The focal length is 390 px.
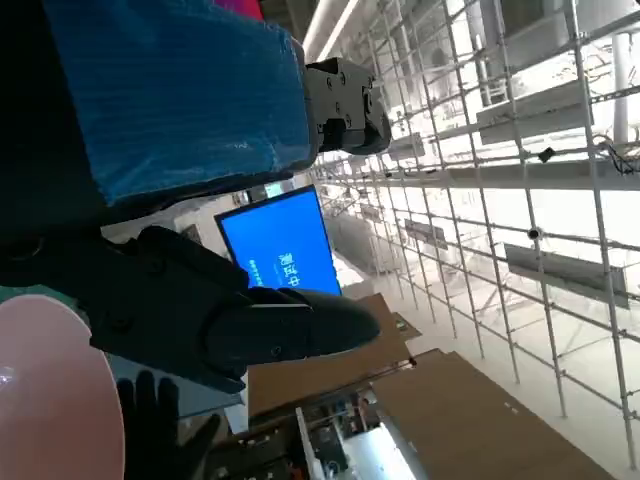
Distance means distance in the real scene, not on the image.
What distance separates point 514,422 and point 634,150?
6.873 feet

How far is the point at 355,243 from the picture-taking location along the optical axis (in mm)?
6282

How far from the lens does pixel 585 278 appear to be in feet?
9.886

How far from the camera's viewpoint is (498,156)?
3436 millimetres

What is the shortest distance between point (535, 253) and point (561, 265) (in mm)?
259

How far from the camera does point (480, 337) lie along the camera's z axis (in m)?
4.282

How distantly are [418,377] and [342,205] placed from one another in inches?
125.06

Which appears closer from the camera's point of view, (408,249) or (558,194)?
(558,194)

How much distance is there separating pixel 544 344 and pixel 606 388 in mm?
646

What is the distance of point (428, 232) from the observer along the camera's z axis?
4.996 m

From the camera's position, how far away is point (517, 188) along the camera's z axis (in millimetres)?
3342

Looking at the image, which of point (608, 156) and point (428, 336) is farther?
point (428, 336)

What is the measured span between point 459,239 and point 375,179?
1.780 m

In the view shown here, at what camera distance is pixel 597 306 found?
9.780 ft

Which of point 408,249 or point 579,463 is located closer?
point 579,463

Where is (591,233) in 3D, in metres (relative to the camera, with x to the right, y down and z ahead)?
(1.999, -0.066, 2.846)

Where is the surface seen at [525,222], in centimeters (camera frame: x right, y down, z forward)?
(183.5, -17.7, 346.1)

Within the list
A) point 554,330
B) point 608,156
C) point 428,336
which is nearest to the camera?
point 608,156

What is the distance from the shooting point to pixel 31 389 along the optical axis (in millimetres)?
310

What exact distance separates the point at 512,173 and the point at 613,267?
1.059 metres

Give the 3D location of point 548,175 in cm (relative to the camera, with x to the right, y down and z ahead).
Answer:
(175.8, -51.3, 297.7)

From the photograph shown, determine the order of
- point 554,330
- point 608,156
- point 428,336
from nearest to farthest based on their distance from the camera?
point 608,156, point 554,330, point 428,336

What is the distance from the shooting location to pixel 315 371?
13.256ft
